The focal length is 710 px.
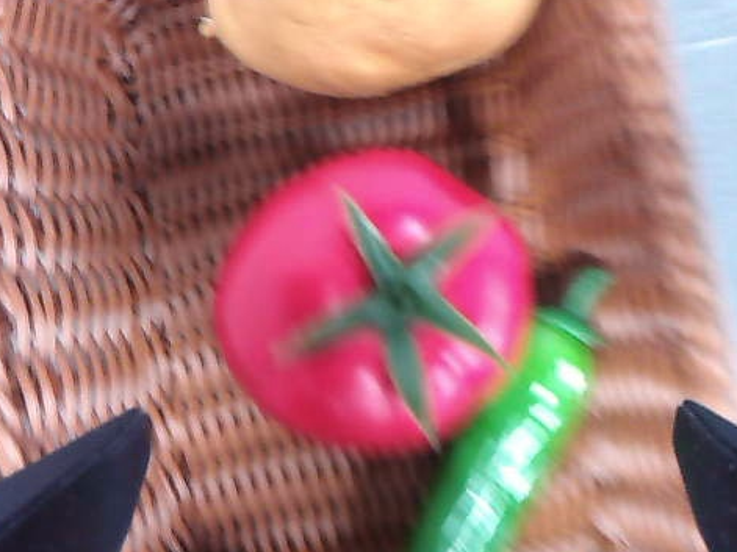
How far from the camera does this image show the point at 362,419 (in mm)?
171

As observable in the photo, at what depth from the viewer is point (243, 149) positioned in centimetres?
24.4

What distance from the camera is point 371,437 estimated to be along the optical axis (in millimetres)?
173

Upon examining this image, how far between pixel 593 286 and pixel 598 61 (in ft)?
0.212

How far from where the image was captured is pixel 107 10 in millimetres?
234

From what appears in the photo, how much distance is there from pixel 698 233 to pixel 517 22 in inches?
3.01

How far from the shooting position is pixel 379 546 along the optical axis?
23.8 cm

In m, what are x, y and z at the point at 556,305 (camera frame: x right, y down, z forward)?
(0.056, 0.009, 0.209)

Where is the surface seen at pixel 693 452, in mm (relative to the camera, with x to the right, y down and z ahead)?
(51, 28, 110)

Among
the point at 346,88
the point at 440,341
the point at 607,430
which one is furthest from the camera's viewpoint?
the point at 607,430

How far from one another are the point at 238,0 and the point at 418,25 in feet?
0.161

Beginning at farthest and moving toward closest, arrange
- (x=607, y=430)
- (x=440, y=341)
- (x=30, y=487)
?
(x=607, y=430) > (x=440, y=341) > (x=30, y=487)

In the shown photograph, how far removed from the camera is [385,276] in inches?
6.57

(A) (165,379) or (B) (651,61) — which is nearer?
(B) (651,61)

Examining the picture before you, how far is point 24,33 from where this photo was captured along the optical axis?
0.691 feet

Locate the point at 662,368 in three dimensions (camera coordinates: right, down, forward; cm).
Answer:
(8.1, 2.6, 19.3)

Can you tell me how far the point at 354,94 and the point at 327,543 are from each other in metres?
0.145

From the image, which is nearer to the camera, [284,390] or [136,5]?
[284,390]

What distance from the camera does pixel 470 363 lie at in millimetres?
173

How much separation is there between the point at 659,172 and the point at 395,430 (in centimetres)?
9.5

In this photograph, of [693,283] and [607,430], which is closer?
[693,283]

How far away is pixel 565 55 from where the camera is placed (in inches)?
8.26
